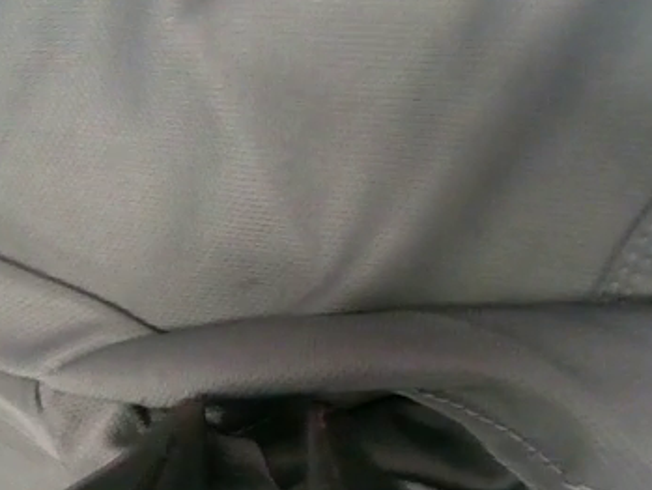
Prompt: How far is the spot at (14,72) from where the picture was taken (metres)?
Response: About 0.16 metres.

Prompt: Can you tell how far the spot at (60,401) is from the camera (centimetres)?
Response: About 17 centimetres.

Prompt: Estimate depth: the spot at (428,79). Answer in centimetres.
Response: About 14 centimetres.

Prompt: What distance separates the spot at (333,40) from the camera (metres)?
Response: About 0.14 metres.

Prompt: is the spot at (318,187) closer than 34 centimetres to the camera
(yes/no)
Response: Yes.

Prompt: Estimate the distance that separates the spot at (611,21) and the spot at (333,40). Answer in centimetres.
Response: About 5 centimetres.

